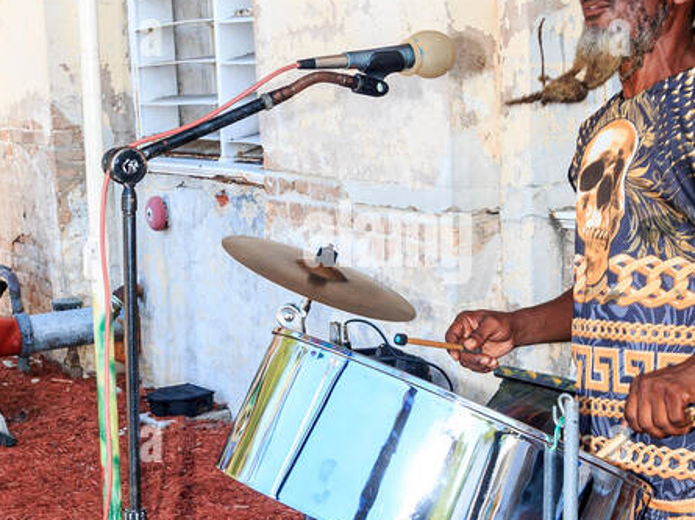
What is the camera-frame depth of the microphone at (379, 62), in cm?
251.8
